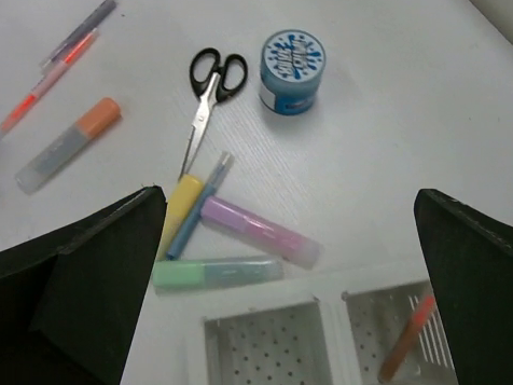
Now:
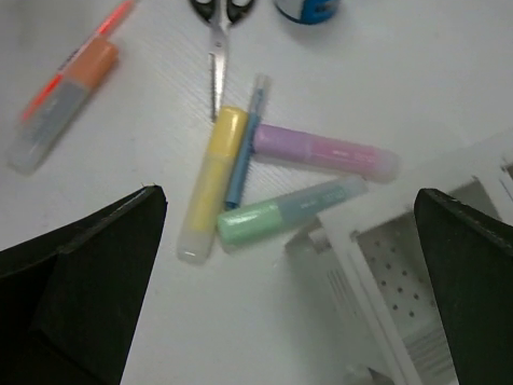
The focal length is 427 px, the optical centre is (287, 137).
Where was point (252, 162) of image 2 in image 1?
[199, 224]
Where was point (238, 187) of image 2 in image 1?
[180, 243]
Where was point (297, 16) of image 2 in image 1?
[273, 107]
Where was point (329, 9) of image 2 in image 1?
[299, 107]
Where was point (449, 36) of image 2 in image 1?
[406, 148]
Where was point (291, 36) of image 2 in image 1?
[265, 122]
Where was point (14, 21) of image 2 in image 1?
[54, 70]
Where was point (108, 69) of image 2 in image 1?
[111, 123]
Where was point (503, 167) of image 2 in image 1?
[344, 296]
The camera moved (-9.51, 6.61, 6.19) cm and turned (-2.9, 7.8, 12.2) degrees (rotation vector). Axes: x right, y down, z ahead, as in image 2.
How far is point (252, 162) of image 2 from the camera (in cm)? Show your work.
Match in image 1: (199, 224)
Lens distortion: small
Corrected for the turn = (199, 224) rotated by (2.9, -7.8, -12.2) degrees = (157, 228)
Shift in x = 157 - 252 = -95 px
Pixels from centre = 157 - 287 = -130 px
Depth = (focal length * move right - pixels from centre * move ahead) / shift = (427 * (-9.51) - (-130) * 6.19) / (-95) = (-4060.77 - (-804.7)) / (-95) = -3256.07 / (-95) = 34.3 cm
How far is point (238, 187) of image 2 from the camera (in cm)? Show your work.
Match in image 1: (180, 243)
Lens distortion: small
Corrected for the turn = (180, 243) rotated by (2.9, -7.8, -12.2) degrees = (142, 251)
Shift in x = 142 - 238 = -96 px
Pixels from centre = 142 - 287 = -145 px
Depth = (focal length * move right - pixels from centre * move ahead) / shift = (427 * (-9.51) - (-145) * 6.19) / (-96) = (-4060.77 - (-897.55)) / (-96) = -3163.22 / (-96) = 33.0 cm
